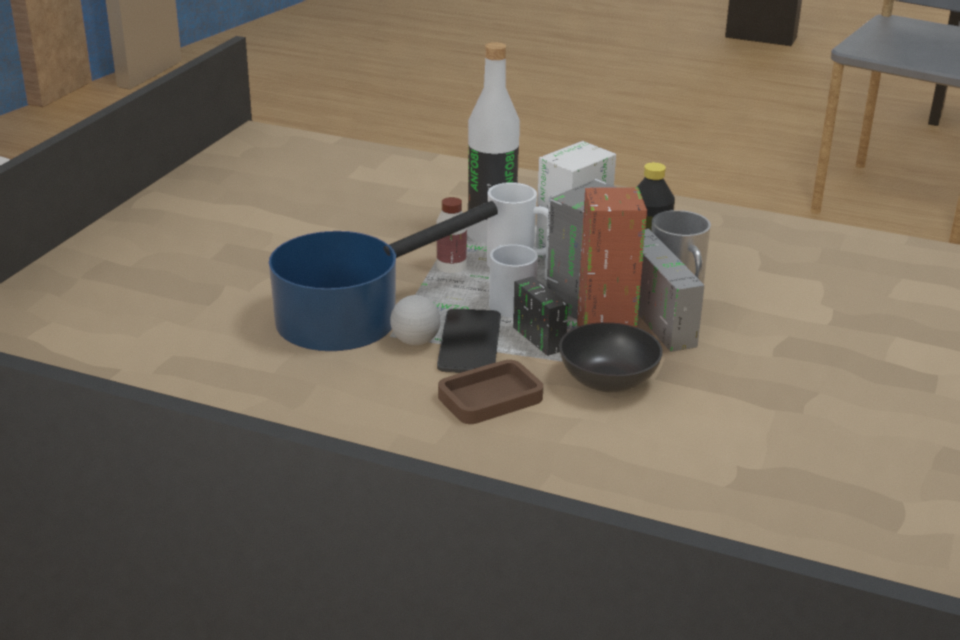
Question: how far away is the ball seen at (415, 320) from the camera in this shot
Answer: 171 centimetres

Question: The bottle seen at (452, 243) is it farther from camera than the tray seen at (490, 391)? Yes or no?
Answer: Yes

Question: I'd like the distance from the camera to the pot seen at (346, 266).
Answer: 185 centimetres

Question: Estimate how far from the lens the spot at pixel (458, 181) is.
Answer: 221 centimetres

Question: Please identify which of the spot at pixel (923, 406) and the spot at pixel (389, 143) is nearest the camera.
Answer: The spot at pixel (923, 406)

Question: which is nearer, the spot at pixel (621, 366) or the spot at pixel (627, 166)
Answer: The spot at pixel (621, 366)

Question: Guess how far the spot at pixel (512, 286) is from the lens.
Answer: 179 centimetres

Question: Check: the spot at pixel (540, 422) nearer than 80 centimetres to camera? Yes or no?
Answer: No

